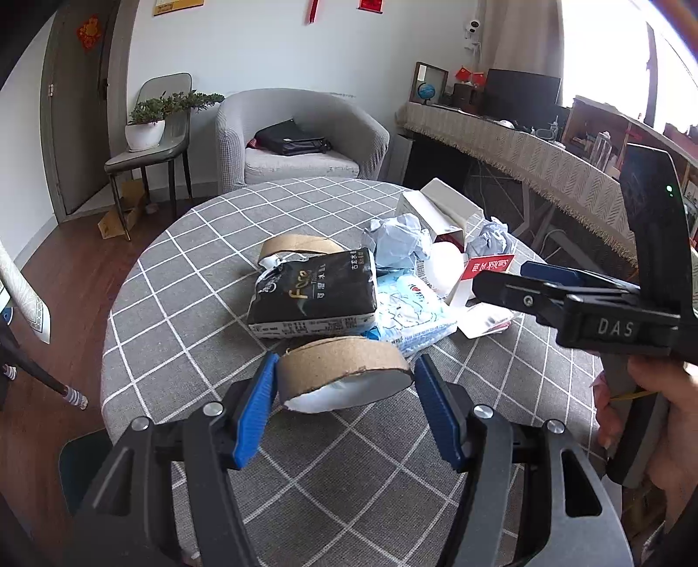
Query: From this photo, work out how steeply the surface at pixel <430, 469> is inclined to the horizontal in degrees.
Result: 0
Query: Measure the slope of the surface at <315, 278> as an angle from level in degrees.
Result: 13
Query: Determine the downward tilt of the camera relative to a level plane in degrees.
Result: 40
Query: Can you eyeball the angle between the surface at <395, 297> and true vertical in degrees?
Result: 87
